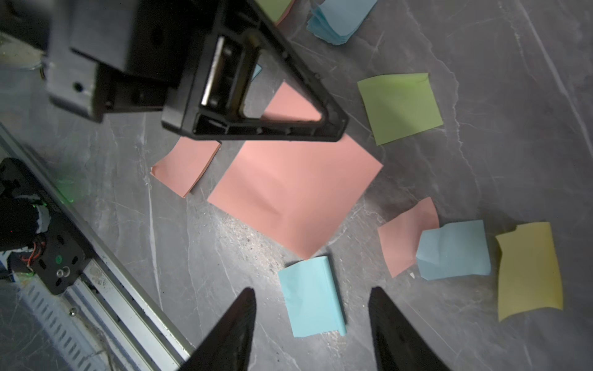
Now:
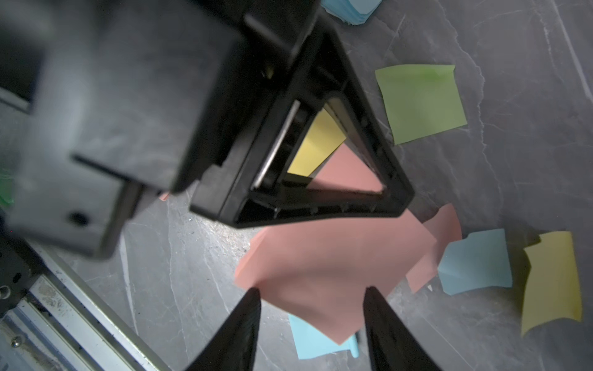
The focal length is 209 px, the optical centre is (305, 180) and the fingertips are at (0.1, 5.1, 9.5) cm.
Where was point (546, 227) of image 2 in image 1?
[525, 218]
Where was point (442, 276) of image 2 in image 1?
[419, 262]
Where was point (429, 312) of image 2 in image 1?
[412, 297]
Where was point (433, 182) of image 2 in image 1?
[413, 178]
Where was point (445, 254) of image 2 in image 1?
[421, 242]
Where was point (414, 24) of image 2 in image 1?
[391, 39]
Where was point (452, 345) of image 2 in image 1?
[434, 330]
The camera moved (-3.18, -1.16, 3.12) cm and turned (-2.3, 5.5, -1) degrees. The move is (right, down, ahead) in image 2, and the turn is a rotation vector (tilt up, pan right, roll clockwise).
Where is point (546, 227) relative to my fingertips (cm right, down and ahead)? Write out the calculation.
Same point in image 1: (525, 218)
Lens distortion: small
Corrected for the turn = (525, 218) rotated by (2.3, -5.5, 1) degrees = (485, 210)
Shift in x = 485 - 546 = -61 px
Pixels from centre = 485 - 305 = 180 px
Depth = (focal length * move right - pixels from centre * move ahead) / shift = (209 * (-3.18) - 180 * 3.12) / (-61) = (-664.62 - 561.6) / (-61) = -1226.22 / (-61) = 20.1 cm
Right of the camera: about 23.3 cm
Down from the camera: about 4.3 cm
From the fingertips = (right, down, depth) - fingertips = (23.3, 4.3, 20.1) - (0.1, 5.1, 9.5) = (23.2, -0.8, 10.6) cm
Between the fingers? no
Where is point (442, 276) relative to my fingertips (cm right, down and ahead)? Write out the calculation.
Same point in image 1: (419, 262)
Lens distortion: small
Corrected for the turn = (419, 262) rotated by (2.3, -5.5, 1) degrees = (392, 251)
Shift in x = 392 - 442 = -50 px
Pixels from centre = 392 - 305 = 87 px
Depth = (focal length * move right - pixels from centre * move ahead) / shift = (209 * (-3.18) - 87 * 3.12) / (-50) = (-664.62 - 271.44) / (-50) = -936.06 / (-50) = 18.7 cm
Right of the camera: about 12.2 cm
Down from the camera: about 8.0 cm
From the fingertips = (right, down, depth) - fingertips = (12.2, 8.0, 18.7) - (0.1, 5.1, 9.5) = (12.1, 2.9, 9.2) cm
Between the fingers? no
